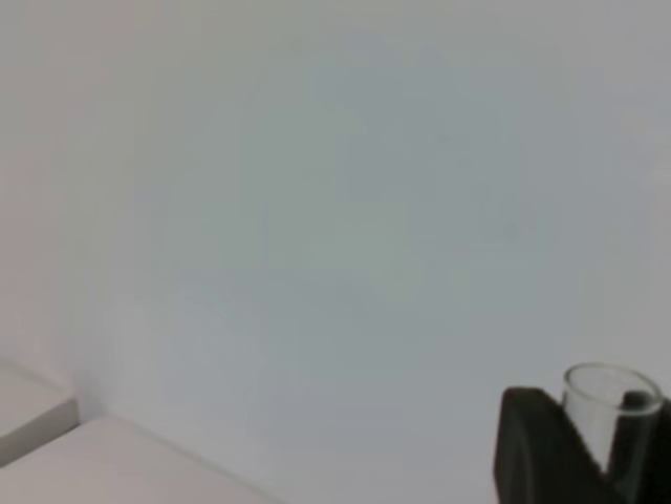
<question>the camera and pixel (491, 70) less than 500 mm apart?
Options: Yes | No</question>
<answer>Yes</answer>
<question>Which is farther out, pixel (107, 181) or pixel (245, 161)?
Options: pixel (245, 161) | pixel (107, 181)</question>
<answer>pixel (107, 181)</answer>
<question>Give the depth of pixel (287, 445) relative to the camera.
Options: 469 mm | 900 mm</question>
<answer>469 mm</answer>
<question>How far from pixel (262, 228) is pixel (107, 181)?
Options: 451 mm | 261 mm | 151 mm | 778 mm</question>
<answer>151 mm</answer>
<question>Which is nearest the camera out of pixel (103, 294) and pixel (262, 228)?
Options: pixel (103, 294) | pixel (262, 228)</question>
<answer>pixel (262, 228)</answer>
